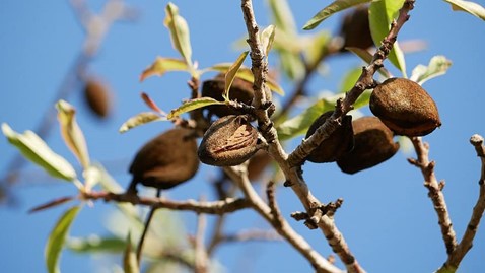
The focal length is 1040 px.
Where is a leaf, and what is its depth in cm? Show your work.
Pixel: (248, 76)
Edge pixels: (211, 66), (283, 90)
Size in pixels = √((283 − 211)² + (90 − 66)²) = 76 px
Physical size ≈ 3.8 cm
Depth = focal length × physical size / size in pixels = 1040 × 3.8 / 76 = 52.0 cm
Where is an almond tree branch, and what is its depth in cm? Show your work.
Pixel: (172, 204)
Edge pixels: (81, 196), (250, 206)
Size in pixels = √((250 − 81)² + (206 − 196)²) = 169 px
Physical size ≈ 9.2 cm
Depth = focal length × physical size / size in pixels = 1040 × 9.2 / 169 = 56.6 cm
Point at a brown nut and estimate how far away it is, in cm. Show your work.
Pixel: (405, 108)
Edge pixels: (373, 89), (438, 126)
Size in pixels = √((438 − 373)² + (126 − 89)²) = 75 px
Physical size ≈ 3.3 cm
Depth = focal length × physical size / size in pixels = 1040 × 3.3 / 75 = 45.8 cm
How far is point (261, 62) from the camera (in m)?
0.45
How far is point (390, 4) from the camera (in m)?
0.52
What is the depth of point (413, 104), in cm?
45.5
